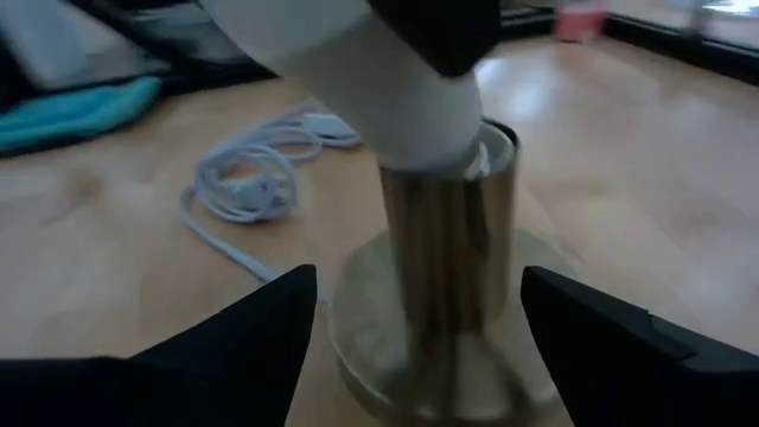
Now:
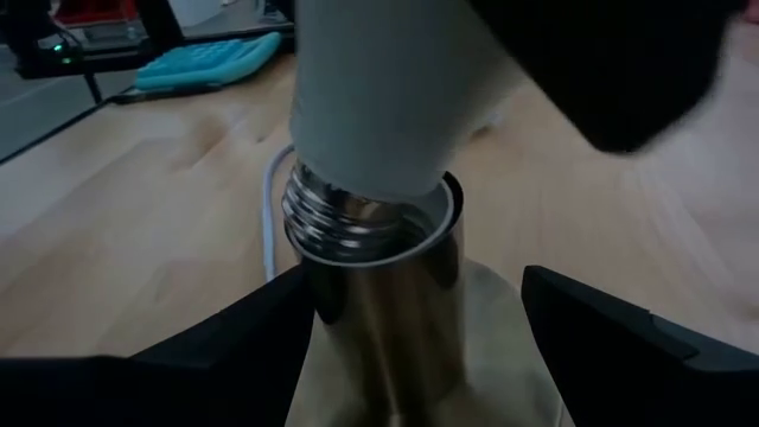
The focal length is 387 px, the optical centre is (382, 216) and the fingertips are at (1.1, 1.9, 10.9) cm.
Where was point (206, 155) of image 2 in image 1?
[91, 204]
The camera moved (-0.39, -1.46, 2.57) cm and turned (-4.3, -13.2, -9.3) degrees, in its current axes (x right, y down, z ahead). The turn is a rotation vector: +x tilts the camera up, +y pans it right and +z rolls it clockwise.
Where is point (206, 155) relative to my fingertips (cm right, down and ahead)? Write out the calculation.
In image 1: (91, 204)
Lens distortion: small, but the shift is too small to rely on once the turn is undone
Depth ≈ 30.2 cm
Right of the camera = (x - centre x) · depth / focal length = (206 - 382) · 30.2 / 387 = -13.7 cm
Down from the camera = (y - centre y) · depth / focal length = (155 - 216) · 30.2 / 387 = -4.8 cm
From the fingertips = (right, down, depth) - fingertips = (-13.7, -4.8, 30.2) - (1.1, 1.9, 10.9) = (-14.8, -6.7, 19.3) cm
Between the fingers? no
